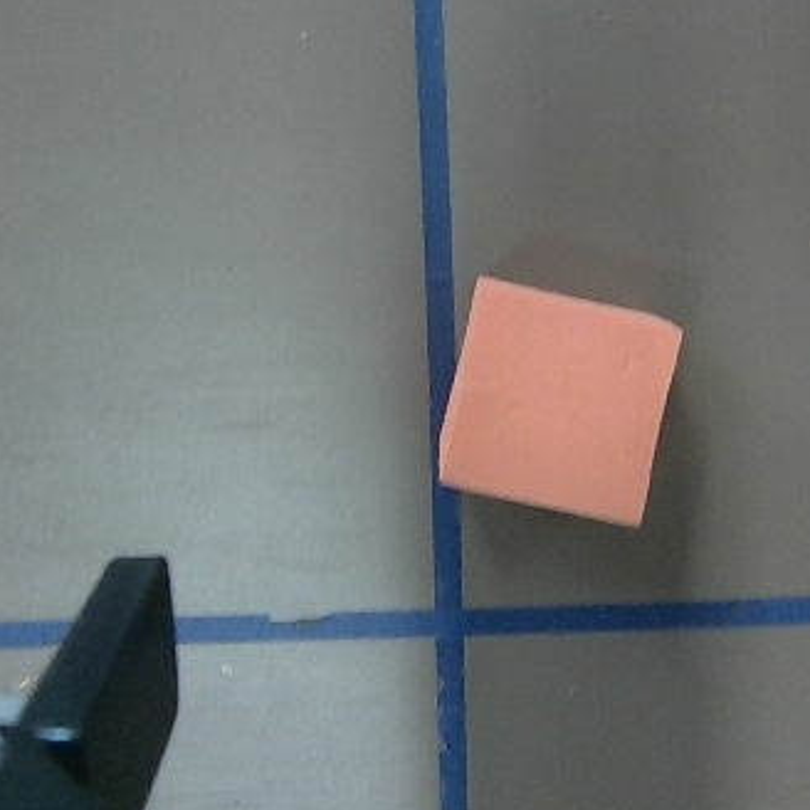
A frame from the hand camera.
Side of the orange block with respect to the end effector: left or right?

right

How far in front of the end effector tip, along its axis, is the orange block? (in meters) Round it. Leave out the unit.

0.18

